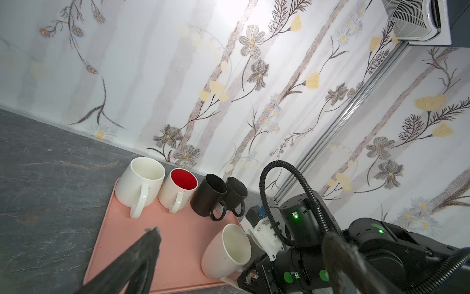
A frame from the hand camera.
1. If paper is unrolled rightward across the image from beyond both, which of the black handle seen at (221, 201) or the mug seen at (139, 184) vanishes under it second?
the black handle
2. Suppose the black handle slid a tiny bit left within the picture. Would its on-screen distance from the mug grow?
no
